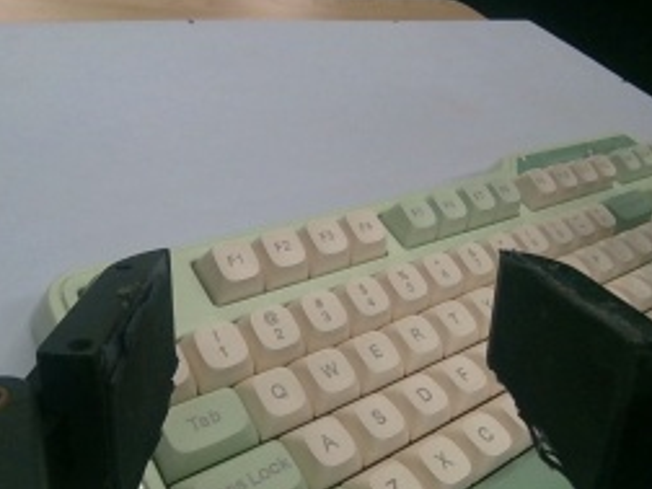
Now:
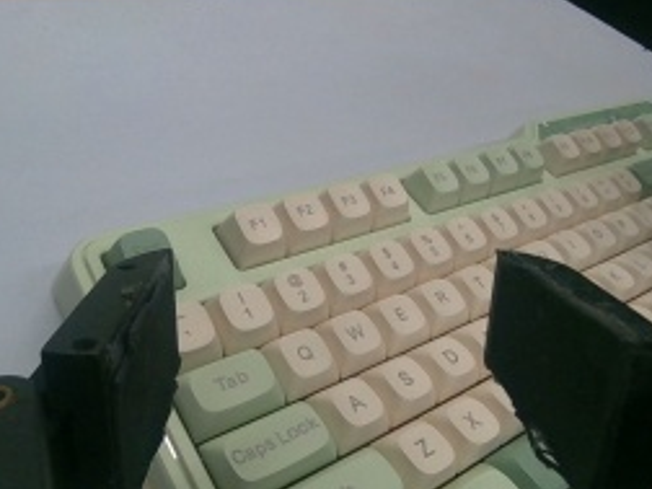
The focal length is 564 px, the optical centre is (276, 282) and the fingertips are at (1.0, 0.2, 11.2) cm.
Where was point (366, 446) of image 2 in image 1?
[338, 485]
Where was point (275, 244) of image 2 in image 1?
[252, 280]
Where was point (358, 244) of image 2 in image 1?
[333, 280]
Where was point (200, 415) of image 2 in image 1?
[172, 455]
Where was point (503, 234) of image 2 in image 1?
[478, 269]
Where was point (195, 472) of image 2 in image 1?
out of view
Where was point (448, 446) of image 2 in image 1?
[419, 486]
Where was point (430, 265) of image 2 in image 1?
[406, 301]
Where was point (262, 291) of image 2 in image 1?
[237, 328]
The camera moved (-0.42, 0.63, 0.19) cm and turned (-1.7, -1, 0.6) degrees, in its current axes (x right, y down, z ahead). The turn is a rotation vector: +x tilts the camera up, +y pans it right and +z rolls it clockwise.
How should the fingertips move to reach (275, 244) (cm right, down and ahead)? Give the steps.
Same point in image 1: (252, 280)
Lens distortion: small
Corrected for the turn = (252, 280) rotated by (1.7, 1, -0.6) degrees = (262, 263)
Parallax in y = 263 - 244 = 19 px
Pixels from centre = 263 - 282 = -19 px
Depth = (focal length * move down - pixels from centre * move ahead) / parallax = (564 * 0.63 - (-19) * 0.19) / 19 = (355.32 - (-3.61)) / 19 = 358.93 / 19 = 18.9 cm
Right of the camera = (x - centre x) * depth / focal length = (275 - 276) * 18.9 / 564 = 0.0 cm
Down from the camera = (y - centre y) * depth / focal length = (244 - 282) * 18.9 / 564 = -1.3 cm
Offset = (right, down, depth) - fingertips = (0.0, -1.3, 18.9) - (1.0, 0.2, 11.2) = (-1.0, -1.5, 7.7) cm
Is that point where the fingertips would close? no
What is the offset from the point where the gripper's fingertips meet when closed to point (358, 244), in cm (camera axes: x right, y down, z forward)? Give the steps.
Same point in image 1: (333, 280)
Lens distortion: small
Corrected for the turn = (333, 280) rotated by (1.7, 1, -0.6) degrees = (343, 263)
Parallax in y = 263 - 244 = 19 px
Pixels from centre = 263 - 282 = -19 px
Depth = (focal length * move down - pixels from centre * move ahead) / parallax = (564 * 0.63 - (-19) * 0.19) / 19 = (355.32 - (-3.61)) / 19 = 358.93 / 19 = 18.9 cm
Right of the camera = (x - centre x) * depth / focal length = (358 - 276) * 18.9 / 564 = 2.7 cm
Down from the camera = (y - centre y) * depth / focal length = (244 - 282) * 18.9 / 564 = -1.3 cm
Offset = (right, down, depth) - fingertips = (2.7, -1.3, 18.9) - (1.0, 0.2, 11.2) = (1.7, -1.5, 7.7) cm
Is that point where the fingertips would close? no
